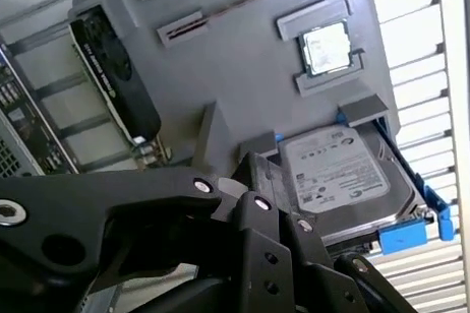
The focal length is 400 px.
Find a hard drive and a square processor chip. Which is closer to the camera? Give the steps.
Hard drive: at (352, 187), depth ≈ 26.8 cm
Square processor chip: at (326, 45), depth ≈ 30.9 cm
Comparison: 26.8 < 30.9
Closer: hard drive
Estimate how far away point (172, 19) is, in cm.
30.9
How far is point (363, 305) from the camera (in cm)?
9.3
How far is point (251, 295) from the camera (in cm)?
7.6
